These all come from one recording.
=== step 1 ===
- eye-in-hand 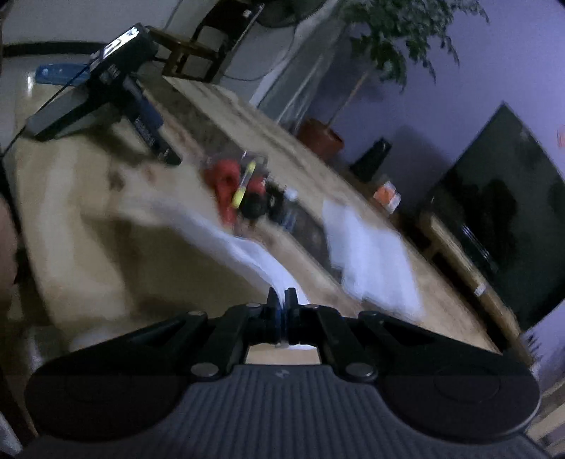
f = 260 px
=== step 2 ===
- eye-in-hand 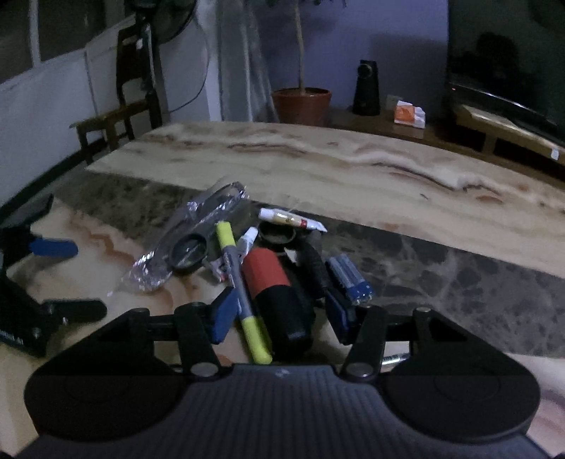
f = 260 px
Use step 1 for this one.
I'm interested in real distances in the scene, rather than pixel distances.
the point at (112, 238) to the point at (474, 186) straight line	52 in.
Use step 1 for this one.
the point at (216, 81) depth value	52 in.
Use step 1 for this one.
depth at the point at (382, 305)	15 in.
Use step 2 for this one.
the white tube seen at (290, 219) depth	9 in.
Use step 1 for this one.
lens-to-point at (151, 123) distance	10 in.
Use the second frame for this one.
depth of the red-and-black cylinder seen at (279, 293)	6 in.
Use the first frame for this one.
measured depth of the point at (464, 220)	41 in.
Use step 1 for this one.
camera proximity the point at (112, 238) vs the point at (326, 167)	The point at (112, 238).
